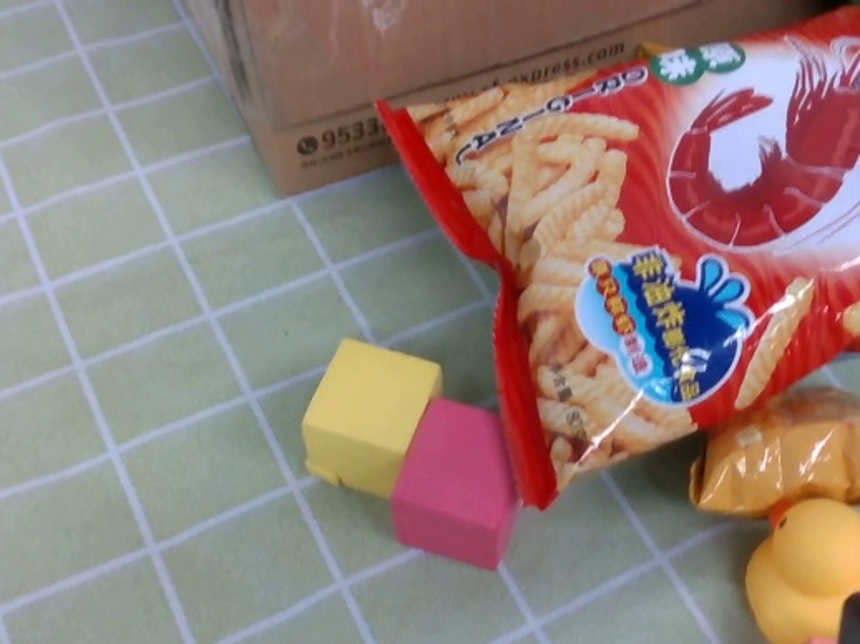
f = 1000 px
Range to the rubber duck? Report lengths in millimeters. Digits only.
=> 310
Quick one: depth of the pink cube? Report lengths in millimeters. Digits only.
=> 311
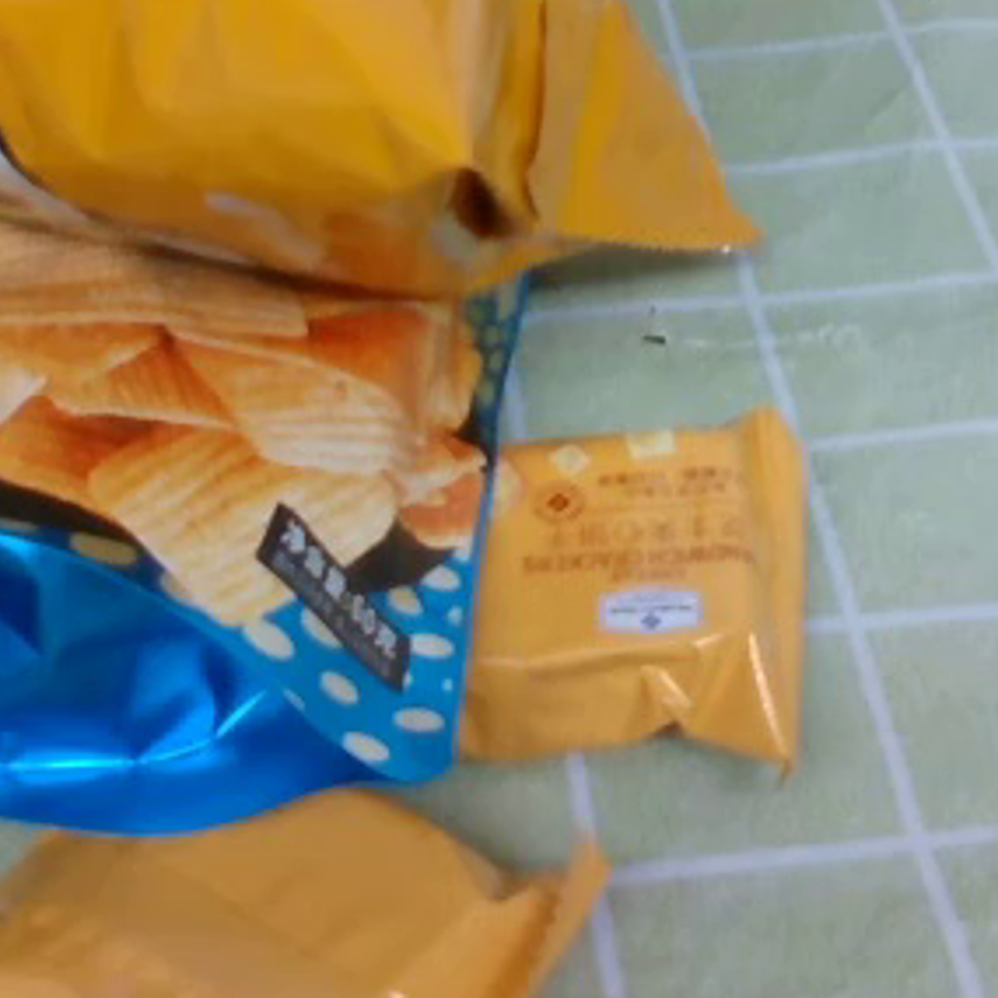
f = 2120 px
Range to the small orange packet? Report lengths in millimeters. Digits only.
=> 313
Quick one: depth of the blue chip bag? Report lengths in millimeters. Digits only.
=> 259
